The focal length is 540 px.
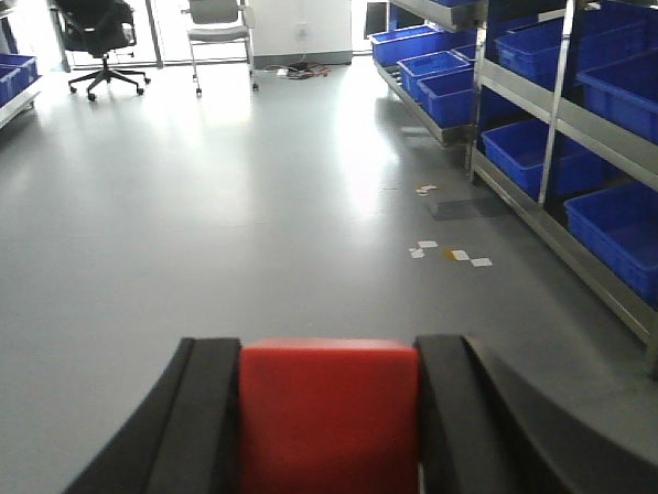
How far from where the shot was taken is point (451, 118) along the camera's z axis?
256.5cm

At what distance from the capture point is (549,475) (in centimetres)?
7.1

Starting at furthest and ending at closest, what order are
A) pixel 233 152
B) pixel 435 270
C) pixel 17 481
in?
pixel 233 152 > pixel 435 270 > pixel 17 481

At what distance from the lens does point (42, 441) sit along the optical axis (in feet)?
4.395

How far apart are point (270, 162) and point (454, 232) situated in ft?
3.774

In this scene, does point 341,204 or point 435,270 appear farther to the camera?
point 341,204

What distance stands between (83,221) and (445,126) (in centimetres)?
168.9

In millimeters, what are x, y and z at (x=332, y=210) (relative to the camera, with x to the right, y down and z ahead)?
(15, -161, 2359)

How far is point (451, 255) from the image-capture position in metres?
2.003

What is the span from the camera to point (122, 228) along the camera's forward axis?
2271mm

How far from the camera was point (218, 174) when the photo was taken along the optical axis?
2745 millimetres

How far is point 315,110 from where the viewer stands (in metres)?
3.649

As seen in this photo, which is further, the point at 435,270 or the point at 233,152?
the point at 233,152

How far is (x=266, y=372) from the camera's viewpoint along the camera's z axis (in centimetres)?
9.7

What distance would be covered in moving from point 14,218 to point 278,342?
8.712ft

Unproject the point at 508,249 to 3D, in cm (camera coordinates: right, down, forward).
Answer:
(65.9, 0.9, 201.4)

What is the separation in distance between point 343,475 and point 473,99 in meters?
2.469

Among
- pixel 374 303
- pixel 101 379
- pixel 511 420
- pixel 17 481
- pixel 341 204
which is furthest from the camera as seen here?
pixel 341 204

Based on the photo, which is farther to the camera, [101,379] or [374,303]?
[374,303]

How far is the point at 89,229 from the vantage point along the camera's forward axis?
7.446 feet

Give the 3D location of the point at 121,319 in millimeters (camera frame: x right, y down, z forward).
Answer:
(-655, 228, 1741)

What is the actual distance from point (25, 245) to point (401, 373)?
240.6 cm

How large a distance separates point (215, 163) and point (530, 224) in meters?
1.643
